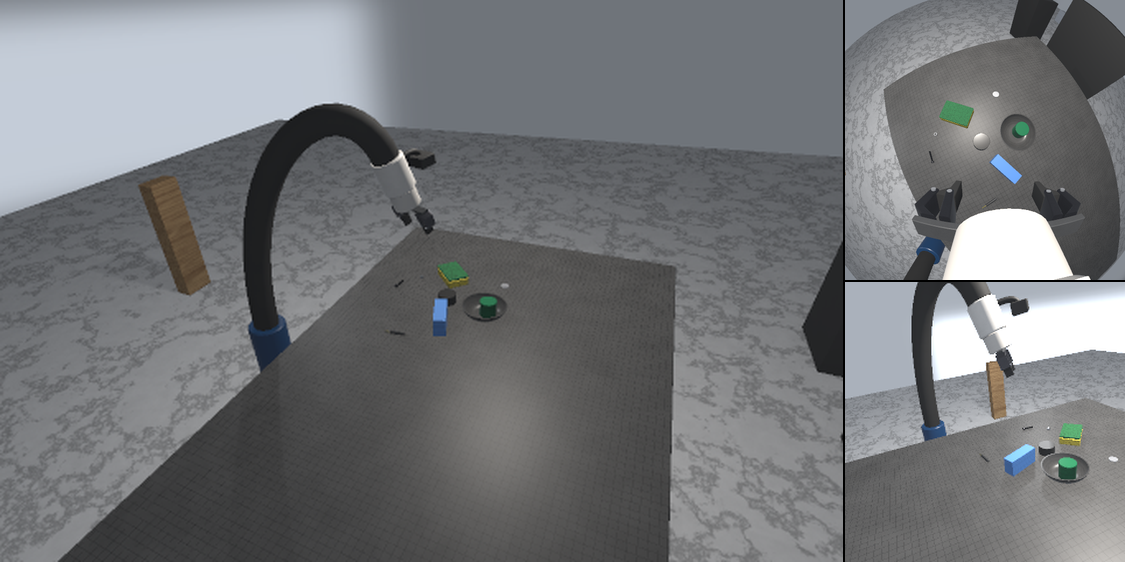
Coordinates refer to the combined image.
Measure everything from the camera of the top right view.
Question: What's the spatial distance between the surface at x=1104, y=140 and the cylinder at pixel x=981, y=142? Use a full sentence.
Answer: distance from the surface at x=1104, y=140 to the cylinder at pixel x=981, y=142 is roughly 0.573 meters

Question: Could you check if the plug at pixel x=990, y=202 is closer to the camera than 0.25 meters?
Answer: nope

Question: Is the coin at pixel x=995, y=94 nearer to the camera than the cylinder at pixel x=981, y=142, or the other way round? Use a full sentence.
Answer: Measured from the camera, the closer of the cylinder at pixel x=981, y=142 and the coin at pixel x=995, y=94 is the cylinder.

Question: So how far away from us is the sponge at pixel x=956, y=114 in this picture? Use a full sentence.
Answer: Looking through the camera, the sponge at pixel x=956, y=114 is about 0.356 meters away.

